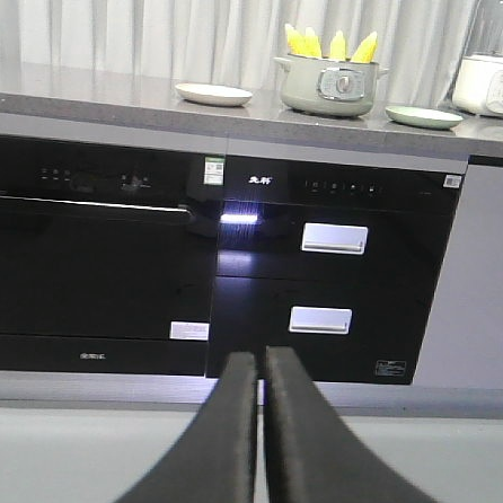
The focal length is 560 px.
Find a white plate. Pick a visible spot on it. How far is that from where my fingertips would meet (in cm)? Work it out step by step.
Where the fingertips would meet: at (260, 387), depth ≈ 12.0 cm
White plate: at (208, 98), depth ≈ 134.8 cm
Forward = object depth - fingertip depth = 134.8 - 12.0 = 122.8 cm
Right of the fingertips ≈ -12.4 cm
Down from the fingertips ≈ -38.9 cm
Distance = √(forward² + right² + down²) = √(122.8² + (-12.4)² + (-38.9)²) = 129.4 cm
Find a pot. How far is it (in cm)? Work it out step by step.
Pixel: (320, 85)
Edge pixels: (326, 114), (332, 59)
Size in pixels = √((332 - 326)² + (114 - 59)²) = 55 px
Actual size ≈ 12.8 cm
Distance from the camera = focal length × actual size / size in pixels = 560 × 12.8 / 55 = 130.3 cm
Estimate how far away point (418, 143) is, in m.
1.331
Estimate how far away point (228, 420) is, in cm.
8.7
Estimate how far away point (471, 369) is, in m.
1.625
